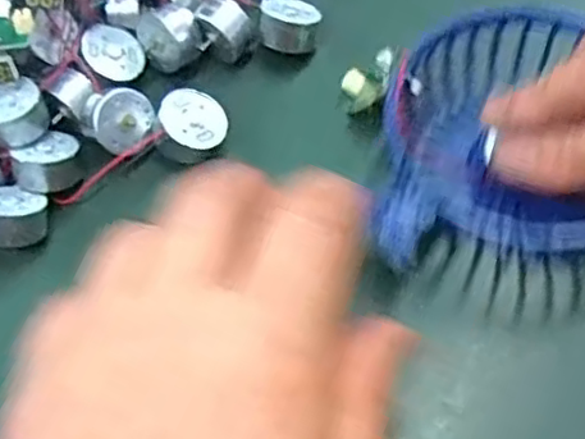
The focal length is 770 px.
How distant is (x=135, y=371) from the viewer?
146mm

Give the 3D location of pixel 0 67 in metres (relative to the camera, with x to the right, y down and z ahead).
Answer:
(-0.100, -0.052, 0.266)

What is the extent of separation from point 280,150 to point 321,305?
5.49 inches

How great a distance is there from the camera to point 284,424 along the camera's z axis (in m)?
0.141

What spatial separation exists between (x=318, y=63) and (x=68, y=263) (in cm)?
12.3

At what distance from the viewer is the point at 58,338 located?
16.8 centimetres

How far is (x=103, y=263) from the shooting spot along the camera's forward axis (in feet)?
0.586

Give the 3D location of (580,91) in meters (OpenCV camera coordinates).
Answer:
(0.088, -0.039, 0.238)

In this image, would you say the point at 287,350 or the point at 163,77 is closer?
the point at 287,350

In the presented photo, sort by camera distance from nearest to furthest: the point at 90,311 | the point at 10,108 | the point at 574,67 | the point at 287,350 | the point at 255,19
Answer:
the point at 287,350 < the point at 90,311 < the point at 574,67 < the point at 10,108 < the point at 255,19

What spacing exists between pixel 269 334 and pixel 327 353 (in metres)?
0.012

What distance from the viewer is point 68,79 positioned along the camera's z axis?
0.918 feet

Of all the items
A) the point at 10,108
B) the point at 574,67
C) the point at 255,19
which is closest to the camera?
the point at 574,67

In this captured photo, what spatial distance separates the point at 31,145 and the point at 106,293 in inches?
5.02

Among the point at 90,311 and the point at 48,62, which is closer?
the point at 90,311

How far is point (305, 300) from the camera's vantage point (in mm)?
153

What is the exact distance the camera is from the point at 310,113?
0.294 metres

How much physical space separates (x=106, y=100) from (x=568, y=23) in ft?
0.532

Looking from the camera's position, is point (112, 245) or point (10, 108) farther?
point (10, 108)

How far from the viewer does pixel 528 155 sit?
24.7cm

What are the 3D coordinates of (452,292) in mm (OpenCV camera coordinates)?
(57, 26, 277)

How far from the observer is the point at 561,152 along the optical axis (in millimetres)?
241

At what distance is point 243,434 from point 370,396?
0.156 ft
